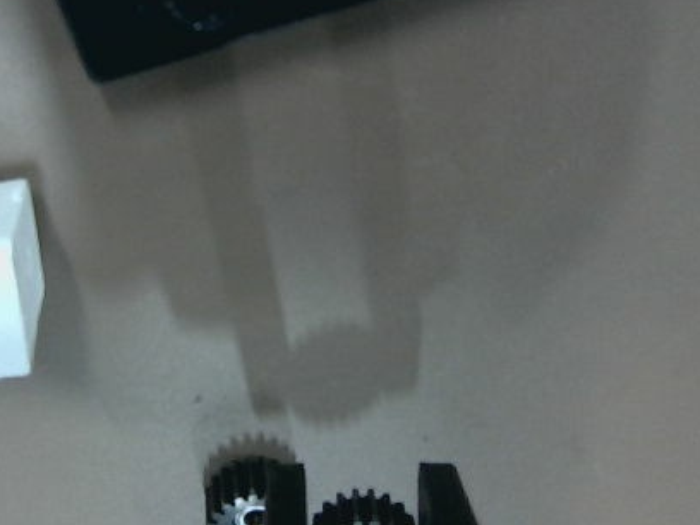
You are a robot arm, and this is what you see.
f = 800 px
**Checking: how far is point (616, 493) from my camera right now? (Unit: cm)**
20.6

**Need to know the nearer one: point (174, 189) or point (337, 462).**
point (174, 189)

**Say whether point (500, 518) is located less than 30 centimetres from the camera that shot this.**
Yes.

